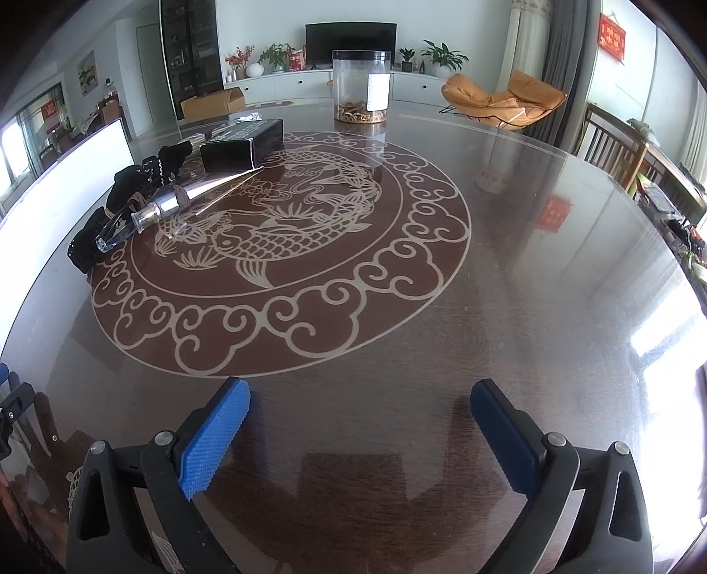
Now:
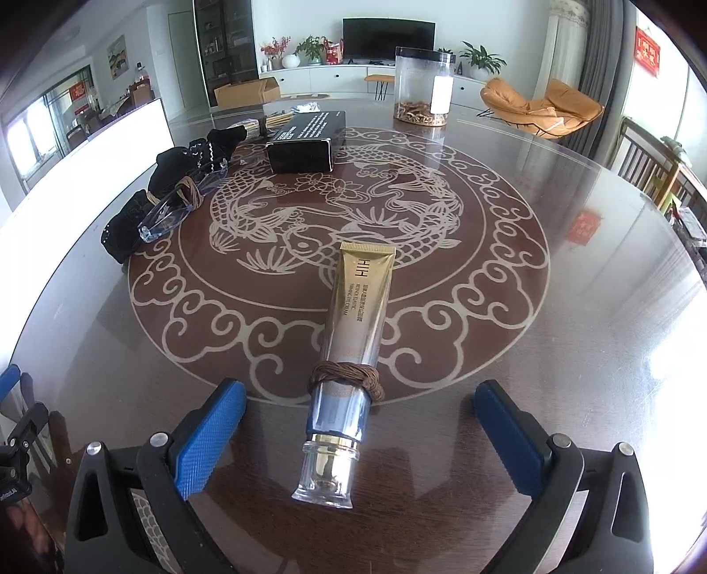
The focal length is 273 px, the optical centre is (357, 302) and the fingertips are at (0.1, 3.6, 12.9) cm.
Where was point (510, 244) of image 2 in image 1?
[425, 222]
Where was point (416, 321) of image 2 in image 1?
[315, 298]
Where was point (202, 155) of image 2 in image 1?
[153, 171]
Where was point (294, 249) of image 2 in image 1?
[219, 247]
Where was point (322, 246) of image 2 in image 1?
[242, 242]
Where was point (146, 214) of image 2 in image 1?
[103, 228]
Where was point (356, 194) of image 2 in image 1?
[279, 193]
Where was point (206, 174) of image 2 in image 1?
[157, 188]
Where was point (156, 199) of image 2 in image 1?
[112, 214]
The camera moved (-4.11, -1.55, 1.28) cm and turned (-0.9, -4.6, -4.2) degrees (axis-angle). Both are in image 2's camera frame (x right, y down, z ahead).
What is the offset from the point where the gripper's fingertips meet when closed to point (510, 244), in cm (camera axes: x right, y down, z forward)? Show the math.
Match in image 1: (425, 222)
Lens distortion: too large to triangulate
Depth by eye ≈ 17.2 cm
Right of the camera ≈ 11.0 cm
Down from the camera ≈ -4.2 cm
Offset = (right, down, depth) − fingertips = (11.0, -4.2, 17.2) − (0.1, 3.6, 12.9) = (10.9, -7.8, 4.3) cm
Would closing now pinch that exact spot? no
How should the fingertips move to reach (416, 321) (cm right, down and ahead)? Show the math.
Match in image 1: (315, 298)
Lens distortion: small
Corrected for the turn = (315, 298) rotated by (0.9, 4.6, 4.2) degrees = (338, 292)
Disparity in x = 338 − 416 = -78 px
Pixels from centre = 338 − 357 = -19 px
Depth = (focal length × move right − pixels from centre × move ahead) / disparity = (273 × (-4.11) − (-19) × 1.28) / (-78) = (-1122.03 − (-24.32)) / (-78) = -1097.71 / (-78) = 14.1 cm
Right of the camera = (x − centre x) × depth / focal length = (416 − 357) × 14.1 / 273 = 3.0 cm
Down from the camera = (y − centre y) × depth / focal length = (321 − 302) × 14.1 / 273 = 1.0 cm
Offset = (right, down, depth) − fingertips = (3.0, 1.0, 14.1) − (0.1, 3.6, 12.9) = (2.9, -2.6, 1.2) cm
Would closing now pinch that exact spot? no
